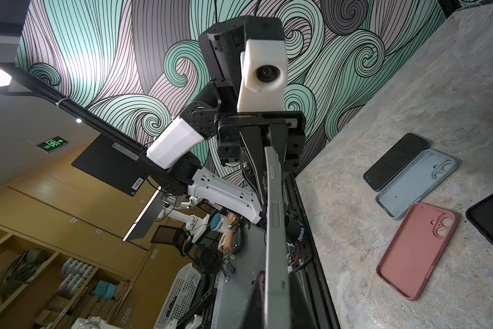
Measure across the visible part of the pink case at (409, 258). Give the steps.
Actual span ≈ 15.2 cm
Endpoints: (394, 288), (437, 207)
Apparent span = sqrt((437 - 394)^2 + (288 - 207)^2) = 92 px
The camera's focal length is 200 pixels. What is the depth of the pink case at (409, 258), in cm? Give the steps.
Distance from the camera = focal length * actual span / apparent span = 200 * 15.2 / 92 = 33.0 cm
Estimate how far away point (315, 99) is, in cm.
74.1
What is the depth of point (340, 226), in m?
0.50
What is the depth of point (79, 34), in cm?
58.4
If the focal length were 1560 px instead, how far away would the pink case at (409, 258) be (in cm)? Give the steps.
Distance from the camera = focal length * actual span / apparent span = 1560 * 15.2 / 92 = 257.7 cm
